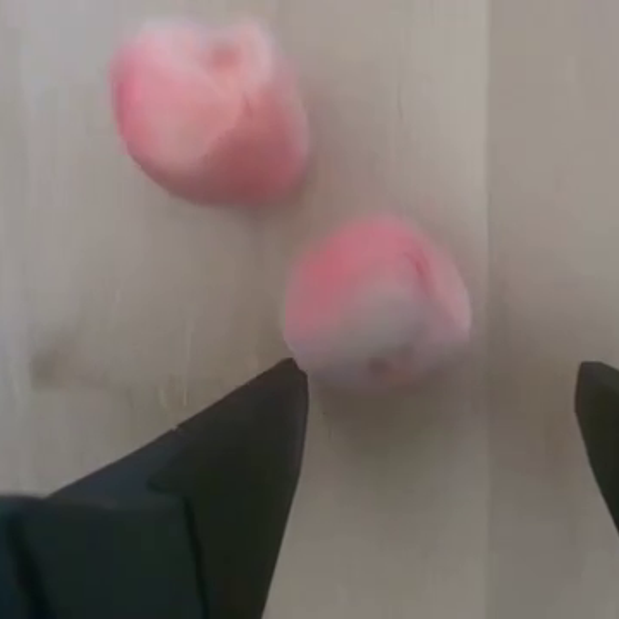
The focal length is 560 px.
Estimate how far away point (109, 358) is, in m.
0.111
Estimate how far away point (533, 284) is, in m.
0.115
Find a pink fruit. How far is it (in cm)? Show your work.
Pixel: (207, 97)
Opposite edges: (116, 112), (303, 112)
Size in the image = 303 - 116 = 187 px
True size ~ 2.9 cm
Distance from the camera = focal length * true size / size in the image = 560 * 2.9 / 187 = 8.7 cm
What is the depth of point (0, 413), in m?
0.111
